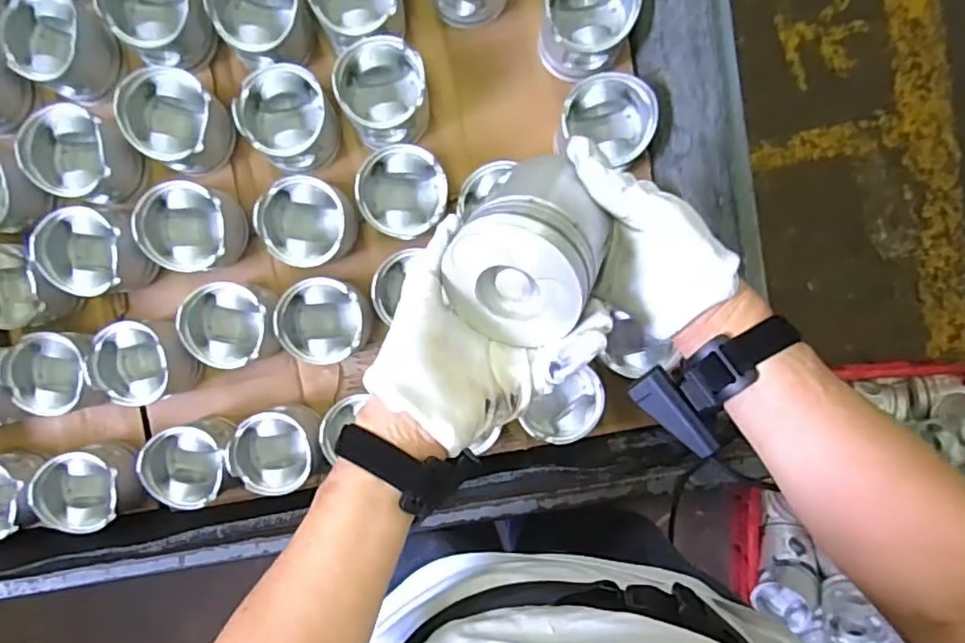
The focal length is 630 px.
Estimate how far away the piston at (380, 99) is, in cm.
69.1
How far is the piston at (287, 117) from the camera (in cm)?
68.2
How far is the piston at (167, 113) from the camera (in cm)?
68.5
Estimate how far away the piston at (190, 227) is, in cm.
69.4
